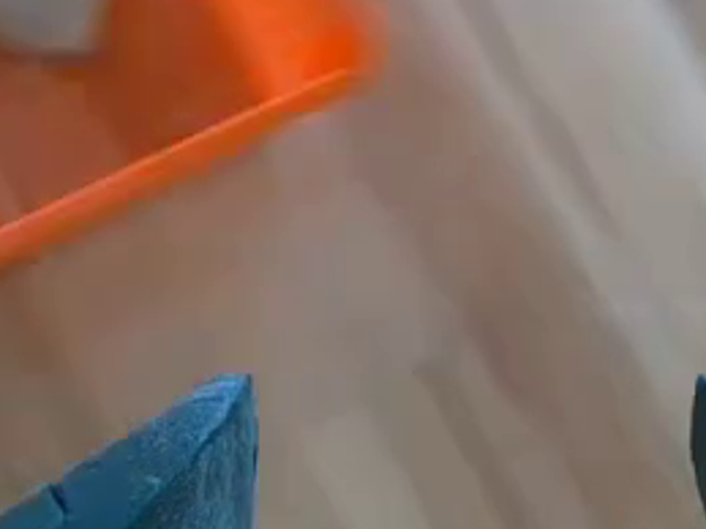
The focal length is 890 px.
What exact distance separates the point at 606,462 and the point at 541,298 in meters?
0.042

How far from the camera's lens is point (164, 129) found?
207mm

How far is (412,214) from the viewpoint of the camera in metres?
0.212

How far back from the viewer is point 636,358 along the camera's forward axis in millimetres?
212

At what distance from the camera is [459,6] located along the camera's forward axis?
221 mm

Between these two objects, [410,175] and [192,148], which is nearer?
[192,148]

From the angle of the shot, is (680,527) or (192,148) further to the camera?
(680,527)

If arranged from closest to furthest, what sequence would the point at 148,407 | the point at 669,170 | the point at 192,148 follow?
the point at 192,148, the point at 148,407, the point at 669,170

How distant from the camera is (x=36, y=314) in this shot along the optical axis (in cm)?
20.0

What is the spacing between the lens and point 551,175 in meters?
0.217

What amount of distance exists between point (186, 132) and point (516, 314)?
0.290 feet

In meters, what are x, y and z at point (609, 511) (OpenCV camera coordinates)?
(0.061, 0.058, 0.206)

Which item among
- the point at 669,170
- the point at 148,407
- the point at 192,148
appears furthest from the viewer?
the point at 669,170

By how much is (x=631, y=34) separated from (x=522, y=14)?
0.096 feet

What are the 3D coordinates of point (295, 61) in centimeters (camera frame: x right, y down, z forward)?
(-1.2, -4.2, 18.5)

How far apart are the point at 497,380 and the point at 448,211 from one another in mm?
42

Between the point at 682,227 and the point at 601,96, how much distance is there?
3.9 cm

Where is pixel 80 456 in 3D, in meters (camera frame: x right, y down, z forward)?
(-0.059, 0.042, 0.196)

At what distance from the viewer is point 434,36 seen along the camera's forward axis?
219mm

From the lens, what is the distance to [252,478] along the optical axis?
0.103 metres

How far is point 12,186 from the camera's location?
7.96 inches

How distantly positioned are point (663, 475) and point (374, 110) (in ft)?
0.367
